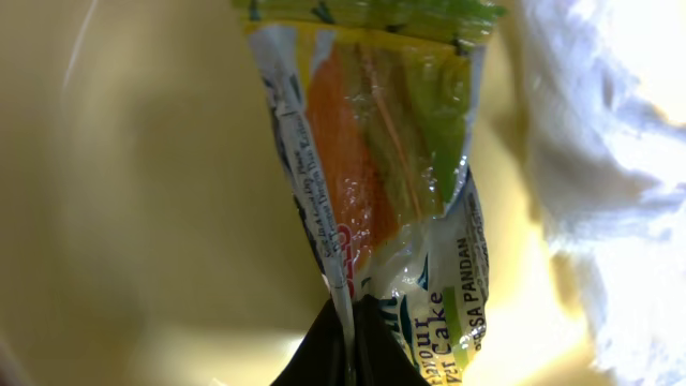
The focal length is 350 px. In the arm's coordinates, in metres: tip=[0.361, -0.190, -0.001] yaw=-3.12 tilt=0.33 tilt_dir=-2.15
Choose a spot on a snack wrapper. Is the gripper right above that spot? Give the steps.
Snack wrapper: at (370, 63)
Spot straight below the gripper: (342, 315)
Error right in the image ≈ 0.005 m
Error up in the image ≈ 0.065 m
Image right, in the arm's axes = (cos(yaw), sin(yaw)) = (cos(-3.12), sin(-3.12)) = (-1.000, -0.022)
Image up, in the arm's axes = (-sin(yaw), cos(yaw)) = (0.022, -1.000)
Move = error right * image right + error up * image up = 0.005 * (-1.000, -0.022) + 0.065 * (0.022, -1.000) = (-0.004, -0.065) m
Target = tip + move = (0.361, -0.190) + (-0.004, -0.065) = (0.357, -0.255) m
Distance to move = sqrt((-0.004)^2 + (-0.065)^2) = 0.065 m
Lined up (within 0.02 m)? 0.065 >= 0.02, so no
